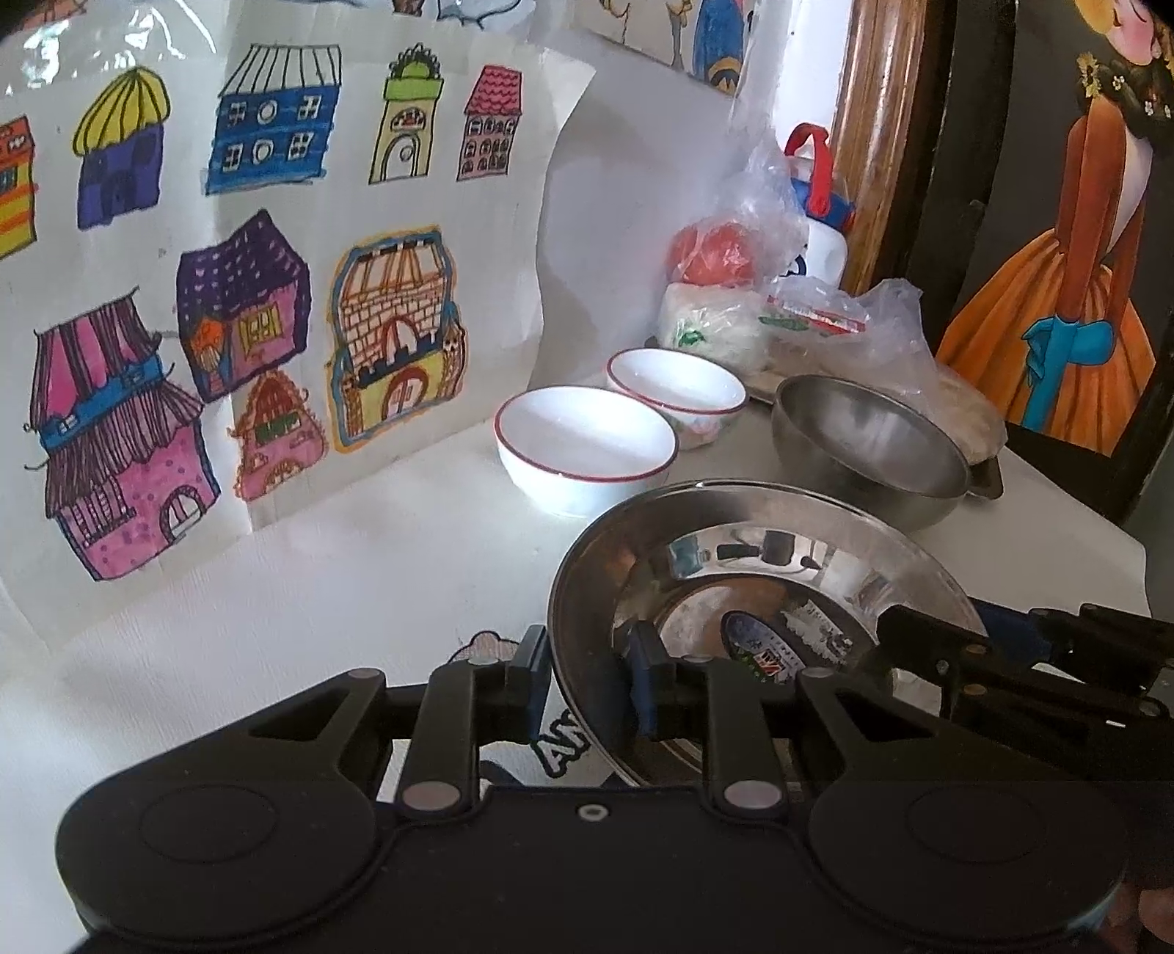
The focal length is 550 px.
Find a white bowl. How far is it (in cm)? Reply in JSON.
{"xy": [580, 452], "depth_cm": 29.5}
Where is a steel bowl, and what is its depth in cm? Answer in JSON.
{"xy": [850, 442], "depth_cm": 30.9}
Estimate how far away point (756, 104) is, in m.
0.41
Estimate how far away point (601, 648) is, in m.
0.17
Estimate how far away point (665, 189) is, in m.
0.37
